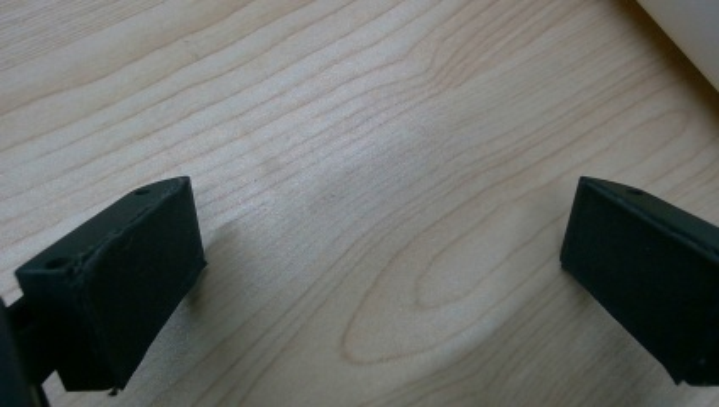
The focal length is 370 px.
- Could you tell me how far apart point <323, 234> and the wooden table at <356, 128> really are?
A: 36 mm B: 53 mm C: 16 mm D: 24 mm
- A
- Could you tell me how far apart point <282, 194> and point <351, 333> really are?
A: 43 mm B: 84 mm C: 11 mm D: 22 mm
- A
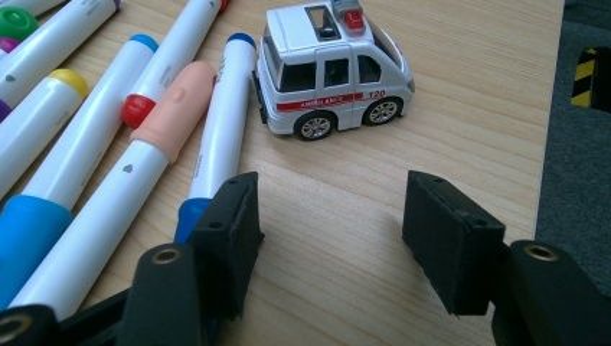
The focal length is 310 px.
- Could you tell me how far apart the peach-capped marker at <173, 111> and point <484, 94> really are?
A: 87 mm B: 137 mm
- B
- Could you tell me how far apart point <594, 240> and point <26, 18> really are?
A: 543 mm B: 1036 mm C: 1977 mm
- B
